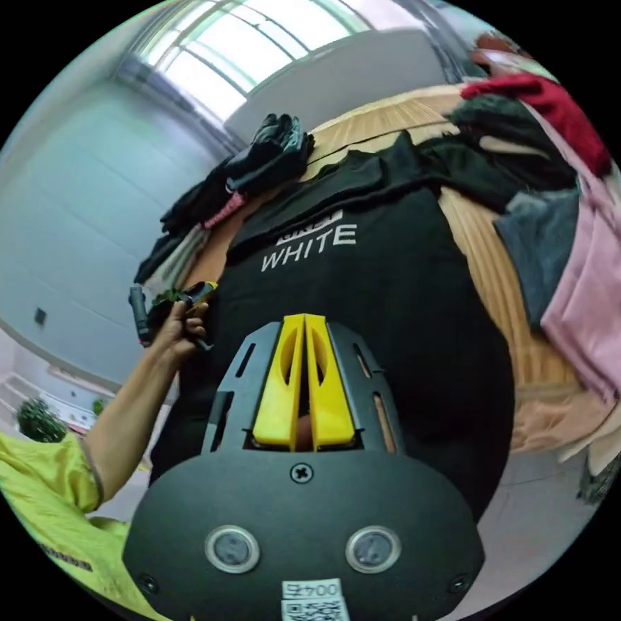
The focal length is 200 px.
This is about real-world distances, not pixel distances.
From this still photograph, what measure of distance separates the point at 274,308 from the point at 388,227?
26.8cm

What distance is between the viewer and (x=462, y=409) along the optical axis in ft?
0.489

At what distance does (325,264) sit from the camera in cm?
36.0

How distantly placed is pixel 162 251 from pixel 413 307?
1.313 meters

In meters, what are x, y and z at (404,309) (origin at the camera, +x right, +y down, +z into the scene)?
(0.120, -0.003, 0.235)

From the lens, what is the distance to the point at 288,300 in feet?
1.237

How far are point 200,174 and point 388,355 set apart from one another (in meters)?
3.235

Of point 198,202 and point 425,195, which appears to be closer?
point 425,195

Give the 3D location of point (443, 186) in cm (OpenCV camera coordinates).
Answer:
(27.2, -25.8, 30.4)

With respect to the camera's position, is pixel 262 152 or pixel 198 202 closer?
pixel 262 152

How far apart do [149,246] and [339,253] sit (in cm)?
234.7

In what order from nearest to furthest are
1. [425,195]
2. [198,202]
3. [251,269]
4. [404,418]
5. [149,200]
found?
[404,418]
[425,195]
[251,269]
[198,202]
[149,200]

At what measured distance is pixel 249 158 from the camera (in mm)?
717

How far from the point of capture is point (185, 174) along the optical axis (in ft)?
6.497

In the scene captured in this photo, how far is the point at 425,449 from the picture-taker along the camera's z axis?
15.5cm

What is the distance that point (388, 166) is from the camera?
0.388 meters

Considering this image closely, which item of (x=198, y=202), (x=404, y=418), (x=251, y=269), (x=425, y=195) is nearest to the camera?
(x=404, y=418)

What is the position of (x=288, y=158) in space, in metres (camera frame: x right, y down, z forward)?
(-0.090, -0.647, 0.696)

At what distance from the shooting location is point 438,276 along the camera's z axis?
222 millimetres

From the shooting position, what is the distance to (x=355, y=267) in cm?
32.1

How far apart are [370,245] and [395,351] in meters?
0.201

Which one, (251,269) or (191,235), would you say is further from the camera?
(191,235)

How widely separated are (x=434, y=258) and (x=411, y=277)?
0.044m
